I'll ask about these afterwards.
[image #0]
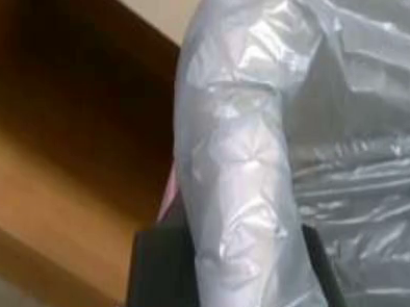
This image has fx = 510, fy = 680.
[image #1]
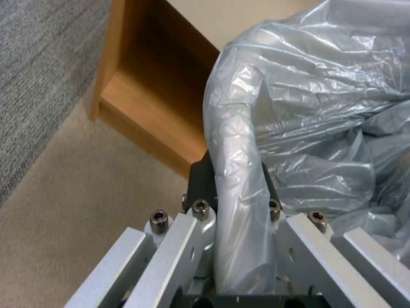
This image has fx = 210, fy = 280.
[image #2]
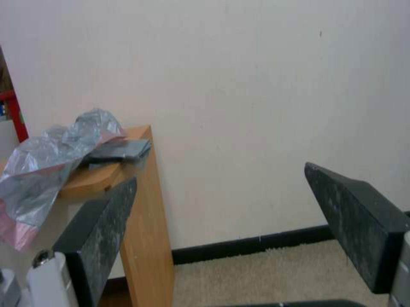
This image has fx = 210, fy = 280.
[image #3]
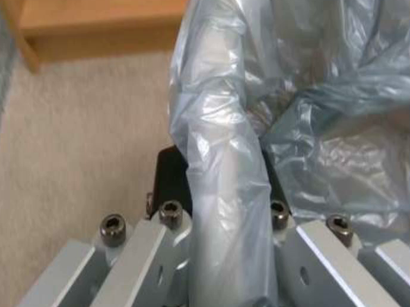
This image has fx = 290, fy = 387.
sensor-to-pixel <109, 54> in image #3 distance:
17 inches
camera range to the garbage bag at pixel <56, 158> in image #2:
14 inches
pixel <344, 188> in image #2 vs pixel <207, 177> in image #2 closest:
pixel <344, 188> in image #2
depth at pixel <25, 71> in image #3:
17 inches
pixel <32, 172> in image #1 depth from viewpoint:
14 inches
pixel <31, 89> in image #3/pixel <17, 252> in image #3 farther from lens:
pixel <31, 89> in image #3
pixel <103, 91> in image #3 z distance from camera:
17 inches
